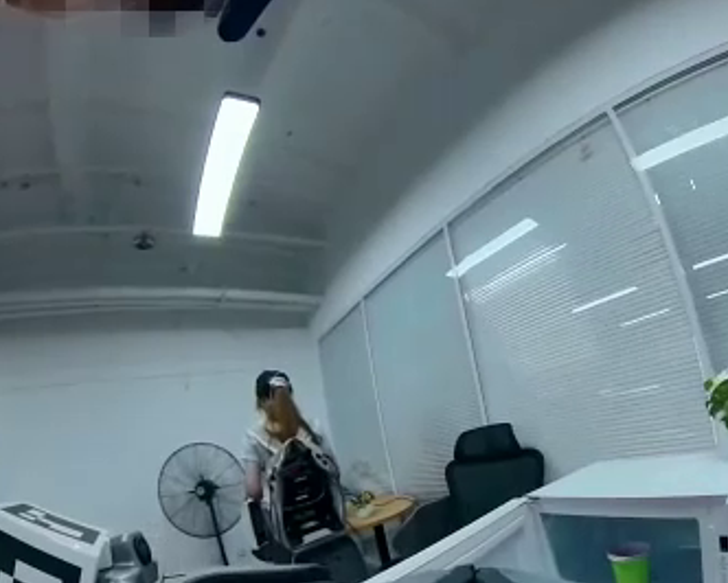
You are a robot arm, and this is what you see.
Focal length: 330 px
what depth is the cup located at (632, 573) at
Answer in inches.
about 10.5 inches
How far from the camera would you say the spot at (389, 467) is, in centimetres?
about 251.9 centimetres
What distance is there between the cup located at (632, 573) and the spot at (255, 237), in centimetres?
about 343.0 centimetres
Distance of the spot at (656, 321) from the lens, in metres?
about 0.970 metres
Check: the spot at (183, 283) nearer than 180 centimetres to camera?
no
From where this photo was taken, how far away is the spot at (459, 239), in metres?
about 2.079 metres
